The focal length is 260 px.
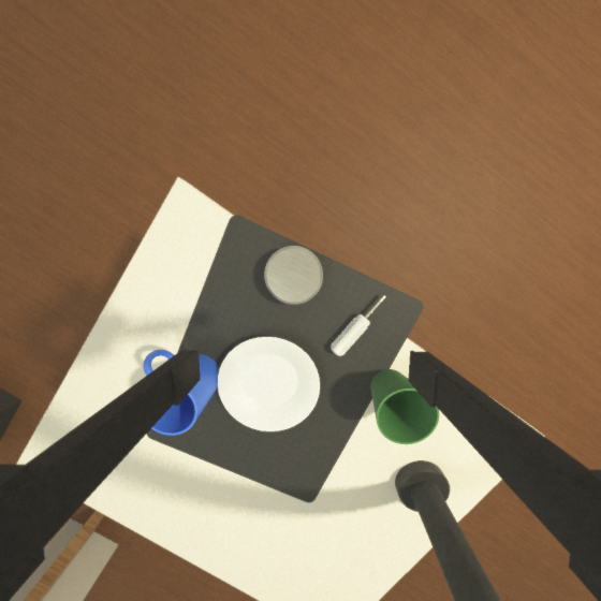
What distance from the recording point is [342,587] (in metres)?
0.531

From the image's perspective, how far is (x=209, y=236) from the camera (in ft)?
1.330

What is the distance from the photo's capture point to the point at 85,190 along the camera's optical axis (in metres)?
1.049

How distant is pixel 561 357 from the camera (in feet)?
3.730

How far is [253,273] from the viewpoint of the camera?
1.353 ft

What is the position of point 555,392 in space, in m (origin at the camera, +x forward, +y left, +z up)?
(1.167, -1.131, -0.407)

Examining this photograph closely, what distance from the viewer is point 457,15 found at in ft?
2.992

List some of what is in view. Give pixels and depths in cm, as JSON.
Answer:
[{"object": "cup", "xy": [401, 409], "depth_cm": 42.3}, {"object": "plate", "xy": [268, 383], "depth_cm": 44.3}, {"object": "can", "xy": [293, 275], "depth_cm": 37.7}, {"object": "screwdriver", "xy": [353, 332], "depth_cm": 40.3}, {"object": "mug", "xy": [200, 396], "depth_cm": 36.3}]

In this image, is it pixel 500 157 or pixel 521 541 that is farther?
pixel 521 541

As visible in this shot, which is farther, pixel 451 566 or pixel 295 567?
pixel 295 567

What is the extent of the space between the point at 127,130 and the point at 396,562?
152.1 cm

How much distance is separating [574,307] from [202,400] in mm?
1474

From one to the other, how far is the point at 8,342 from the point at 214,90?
1400mm

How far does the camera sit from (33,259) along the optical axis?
1.106m

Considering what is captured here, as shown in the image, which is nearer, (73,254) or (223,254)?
(223,254)

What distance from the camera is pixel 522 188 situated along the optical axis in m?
1.012

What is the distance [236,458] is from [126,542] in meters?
1.554

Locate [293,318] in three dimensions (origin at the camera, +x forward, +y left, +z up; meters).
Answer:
(0.425, 0.011, -0.029)
